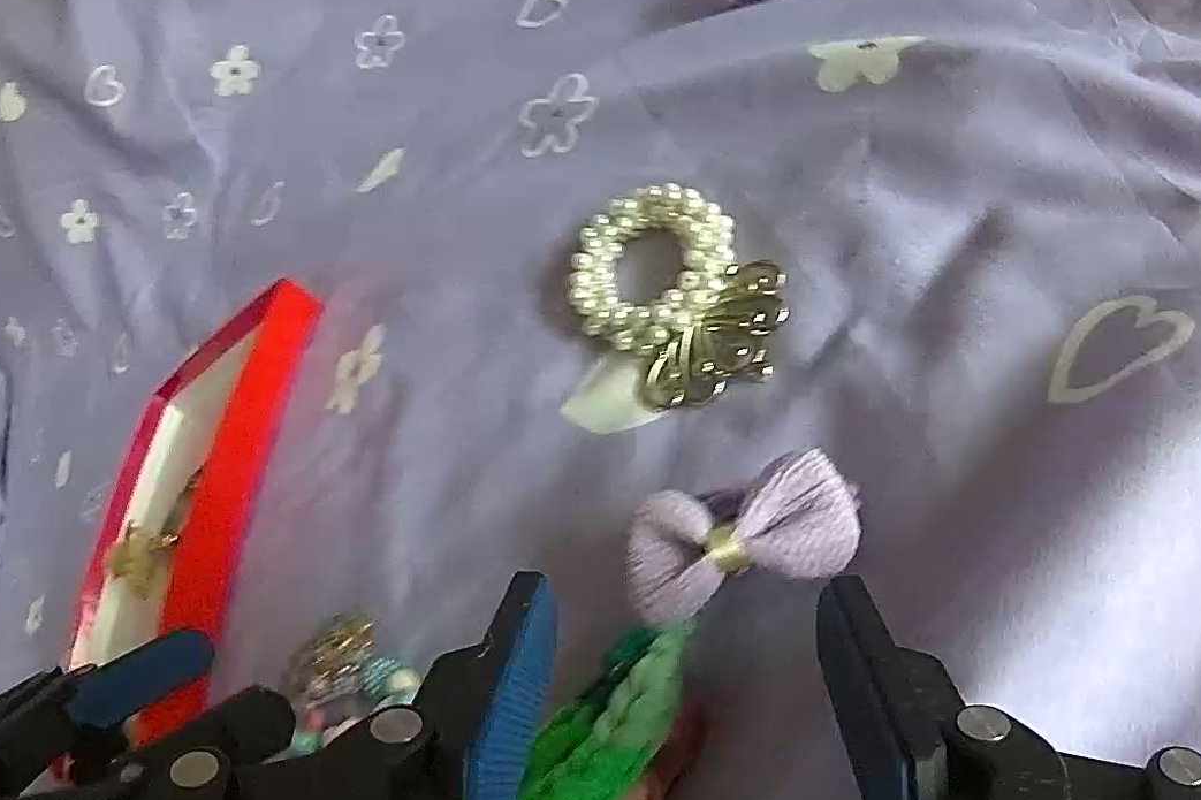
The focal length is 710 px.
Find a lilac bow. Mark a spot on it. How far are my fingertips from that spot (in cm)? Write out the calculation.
Where the fingertips would meet: at (685, 602), depth ≈ 12.9 cm
Lilac bow: at (795, 523), depth ≈ 13.7 cm
Ahead = object depth - fingertip depth = 13.7 - 12.9 = 0.8 cm
Right of the fingertips ≈ 2.2 cm
Down from the fingertips ≈ -1.4 cm
Distance = √(ahead² + right² + down²) = √(0.8² + 2.2² + (-1.4)²) = 2.7 cm
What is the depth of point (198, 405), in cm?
40.1
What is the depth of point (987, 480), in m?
0.14
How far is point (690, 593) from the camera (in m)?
0.14
